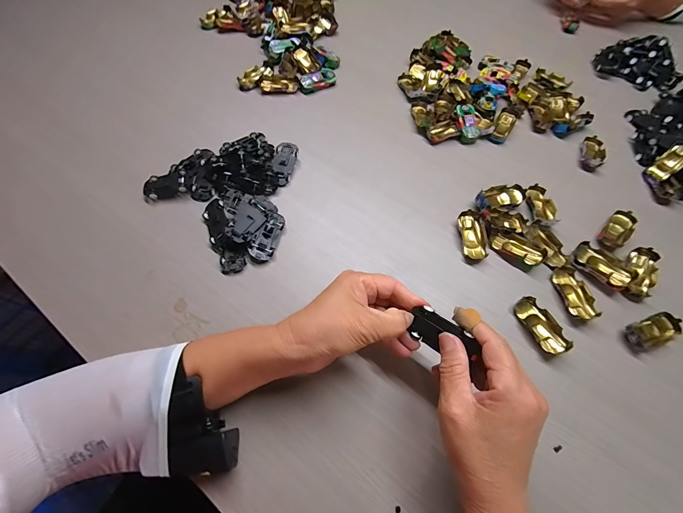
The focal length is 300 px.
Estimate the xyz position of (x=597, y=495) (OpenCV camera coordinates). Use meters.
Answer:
(0.229, 0.214, 0.271)

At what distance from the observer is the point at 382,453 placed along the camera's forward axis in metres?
0.277

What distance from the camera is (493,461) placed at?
0.656 ft

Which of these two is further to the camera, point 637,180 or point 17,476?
point 637,180

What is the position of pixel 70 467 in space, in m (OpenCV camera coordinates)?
(-0.207, 0.162, 0.231)

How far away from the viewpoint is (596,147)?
1.508 feet

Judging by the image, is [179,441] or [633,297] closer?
[179,441]

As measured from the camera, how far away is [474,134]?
1.487 ft

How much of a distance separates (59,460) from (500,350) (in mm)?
341

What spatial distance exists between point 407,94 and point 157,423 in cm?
53.8

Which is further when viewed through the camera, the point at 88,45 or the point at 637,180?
the point at 88,45

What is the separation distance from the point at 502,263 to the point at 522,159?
0.646ft

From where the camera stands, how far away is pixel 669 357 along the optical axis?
0.330 meters

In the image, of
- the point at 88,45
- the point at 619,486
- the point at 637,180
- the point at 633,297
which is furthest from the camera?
the point at 88,45

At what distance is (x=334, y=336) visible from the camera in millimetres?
240

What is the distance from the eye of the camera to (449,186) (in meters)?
0.431

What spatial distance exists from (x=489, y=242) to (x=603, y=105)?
381 millimetres

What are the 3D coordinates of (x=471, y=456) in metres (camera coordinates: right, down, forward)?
(0.088, 0.136, 0.205)

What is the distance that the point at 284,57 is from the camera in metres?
0.525

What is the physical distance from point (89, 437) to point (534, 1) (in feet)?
3.426

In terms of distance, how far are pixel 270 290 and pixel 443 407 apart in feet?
0.697

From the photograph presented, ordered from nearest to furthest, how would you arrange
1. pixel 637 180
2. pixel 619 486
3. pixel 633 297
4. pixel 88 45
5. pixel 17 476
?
pixel 17 476
pixel 619 486
pixel 633 297
pixel 637 180
pixel 88 45

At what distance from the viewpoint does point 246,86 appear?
496 mm
